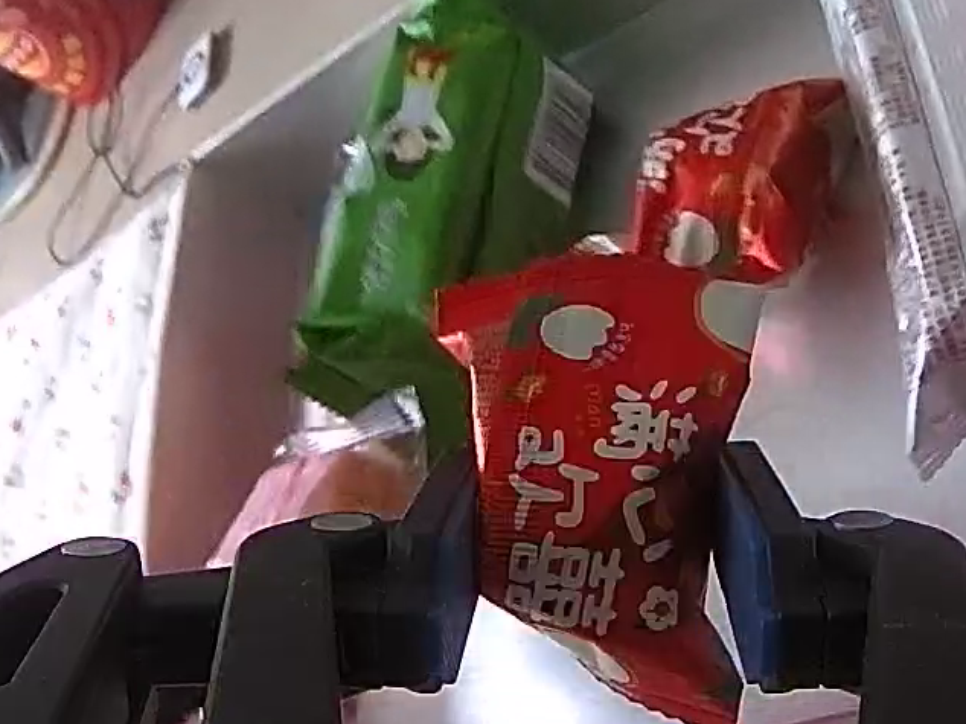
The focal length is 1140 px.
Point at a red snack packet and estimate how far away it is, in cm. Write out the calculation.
Pixel: (613, 368)
Edge pixels: (579, 657), (600, 255)
Size in the image = √((600 − 579)² + (657 − 255)²) = 403 px
Physical size ≈ 4.4 cm
Distance from the camera = focal length × physical size ÷ size in the image = 1140 × 4.4 ÷ 403 = 12.4 cm
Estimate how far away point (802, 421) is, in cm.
22.2
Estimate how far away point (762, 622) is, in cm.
9.1
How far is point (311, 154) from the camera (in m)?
0.333
